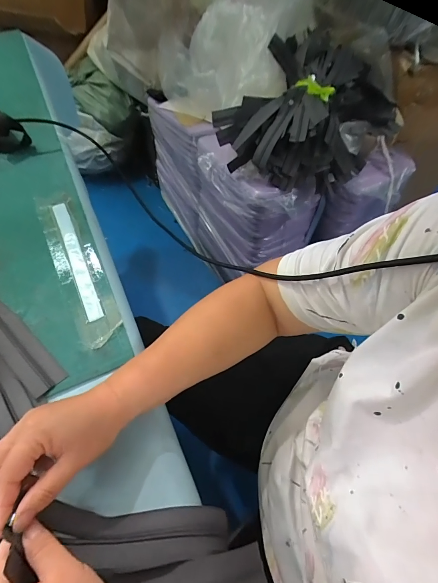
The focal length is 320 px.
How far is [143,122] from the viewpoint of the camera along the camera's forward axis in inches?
51.83

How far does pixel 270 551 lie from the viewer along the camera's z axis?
399 mm

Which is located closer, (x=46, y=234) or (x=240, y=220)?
(x=46, y=234)

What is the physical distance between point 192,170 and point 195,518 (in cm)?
104.8

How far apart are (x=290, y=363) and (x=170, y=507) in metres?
0.266

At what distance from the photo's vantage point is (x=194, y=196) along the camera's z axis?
1162 millimetres

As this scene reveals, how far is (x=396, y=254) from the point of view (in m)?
0.247

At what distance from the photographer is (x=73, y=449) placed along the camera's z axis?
0.271m

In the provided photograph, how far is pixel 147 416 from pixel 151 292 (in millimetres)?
912

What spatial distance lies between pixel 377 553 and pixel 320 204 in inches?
35.77

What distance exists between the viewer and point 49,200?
0.493 meters

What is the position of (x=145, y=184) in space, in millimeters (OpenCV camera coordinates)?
(-358, -522, 1548)

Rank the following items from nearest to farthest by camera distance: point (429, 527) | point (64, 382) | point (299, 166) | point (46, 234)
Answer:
point (429, 527) → point (64, 382) → point (46, 234) → point (299, 166)

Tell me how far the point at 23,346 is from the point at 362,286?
0.375m

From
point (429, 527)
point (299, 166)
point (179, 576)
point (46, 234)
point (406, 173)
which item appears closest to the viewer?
point (429, 527)

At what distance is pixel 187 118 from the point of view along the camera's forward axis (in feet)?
3.593

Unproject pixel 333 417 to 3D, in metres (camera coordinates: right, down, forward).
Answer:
(0.101, 0.111, 0.280)

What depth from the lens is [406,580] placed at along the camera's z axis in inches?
7.84

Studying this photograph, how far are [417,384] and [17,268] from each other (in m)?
0.475

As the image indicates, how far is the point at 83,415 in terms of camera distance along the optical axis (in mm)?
281

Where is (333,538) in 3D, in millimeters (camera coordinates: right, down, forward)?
(93, 201, 258)

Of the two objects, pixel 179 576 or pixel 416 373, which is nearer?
pixel 416 373
